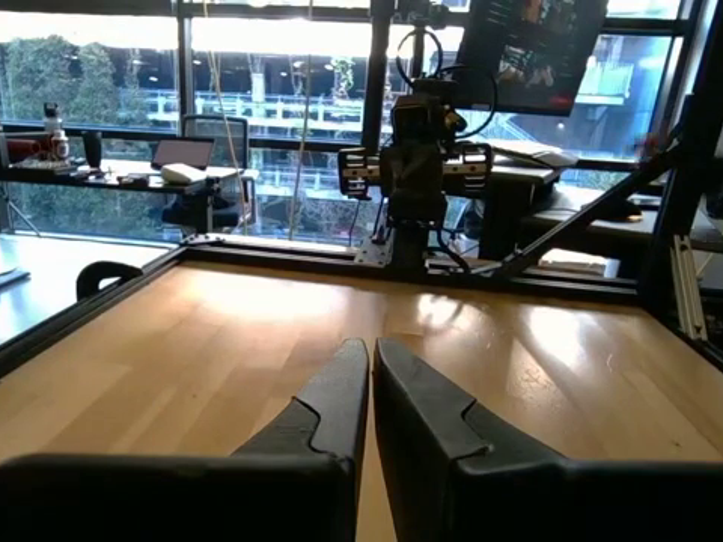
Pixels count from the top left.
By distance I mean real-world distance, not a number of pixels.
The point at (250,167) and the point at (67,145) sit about 124.5 centimeters from each other.
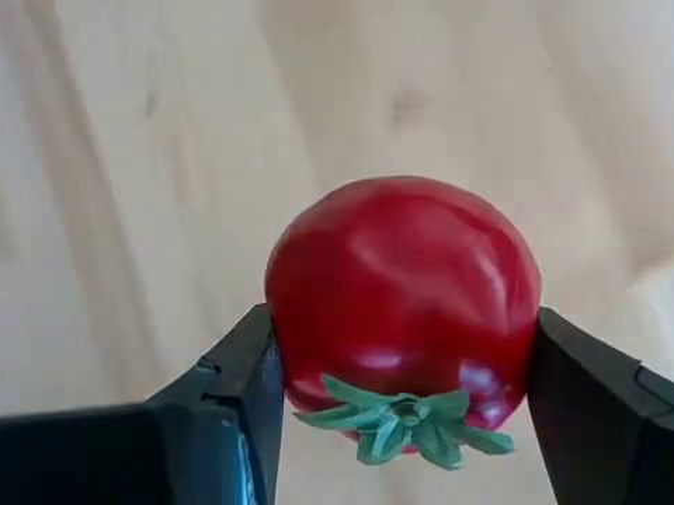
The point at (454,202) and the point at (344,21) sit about 17.2 centimeters from each other.
